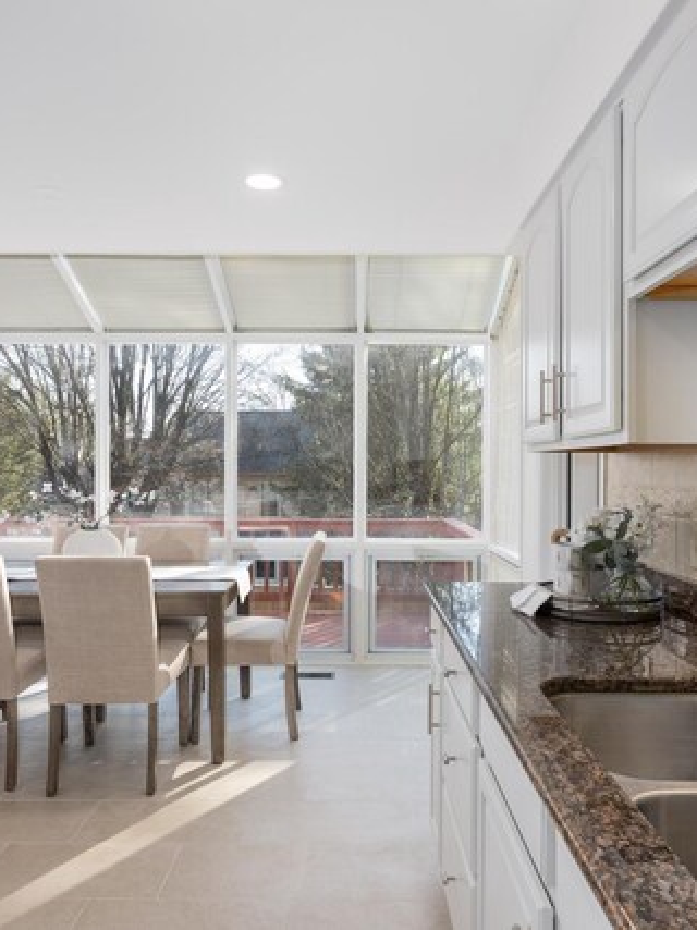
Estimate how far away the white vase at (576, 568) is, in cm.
194.5
